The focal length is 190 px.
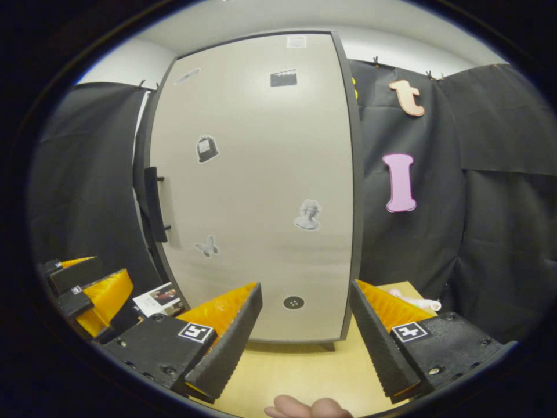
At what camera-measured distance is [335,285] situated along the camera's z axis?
29.0 centimetres

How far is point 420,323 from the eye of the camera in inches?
2.13

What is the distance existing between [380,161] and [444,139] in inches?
16.53

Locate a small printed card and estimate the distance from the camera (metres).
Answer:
[159, 297], 0.544 metres

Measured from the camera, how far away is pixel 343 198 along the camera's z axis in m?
0.258

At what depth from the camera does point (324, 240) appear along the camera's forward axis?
0.275 m

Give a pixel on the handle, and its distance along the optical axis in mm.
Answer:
(155, 203), 264 mm

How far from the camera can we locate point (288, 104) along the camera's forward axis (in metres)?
0.240

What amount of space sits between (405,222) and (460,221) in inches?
14.30

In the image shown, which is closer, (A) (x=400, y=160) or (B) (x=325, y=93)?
(B) (x=325, y=93)

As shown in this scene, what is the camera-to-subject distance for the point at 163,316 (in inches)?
2.80

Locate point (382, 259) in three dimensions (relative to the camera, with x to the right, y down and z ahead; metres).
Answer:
(0.505, 0.284, 0.780)

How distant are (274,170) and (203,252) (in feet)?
0.671

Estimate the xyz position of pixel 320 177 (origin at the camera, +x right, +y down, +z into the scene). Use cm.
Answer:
(5.9, -5.0, 25.7)

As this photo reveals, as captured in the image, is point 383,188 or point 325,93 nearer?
point 325,93

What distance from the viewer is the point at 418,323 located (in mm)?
54

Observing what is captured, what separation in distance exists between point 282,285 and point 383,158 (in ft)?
2.310

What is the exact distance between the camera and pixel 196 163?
0.912ft

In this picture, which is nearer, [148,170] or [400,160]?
[148,170]
